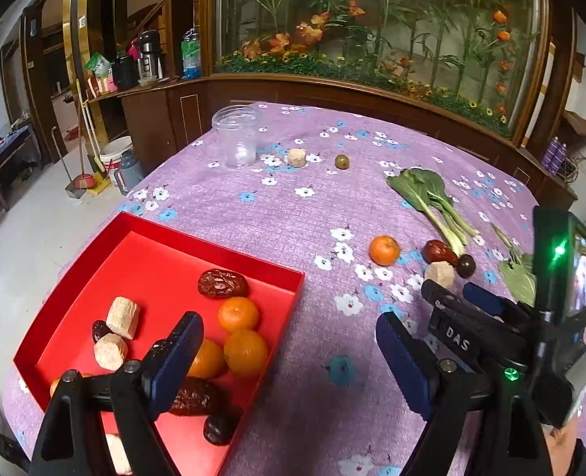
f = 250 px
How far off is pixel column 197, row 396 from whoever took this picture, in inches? Around 5.3 in.
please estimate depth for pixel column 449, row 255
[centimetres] Around 24.4 cm.
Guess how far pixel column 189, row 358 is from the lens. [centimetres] Around 8.8 cm.
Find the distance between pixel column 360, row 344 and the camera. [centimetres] Around 19.6 cm.
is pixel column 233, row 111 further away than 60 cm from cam No.
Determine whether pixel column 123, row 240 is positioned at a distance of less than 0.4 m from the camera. Yes.
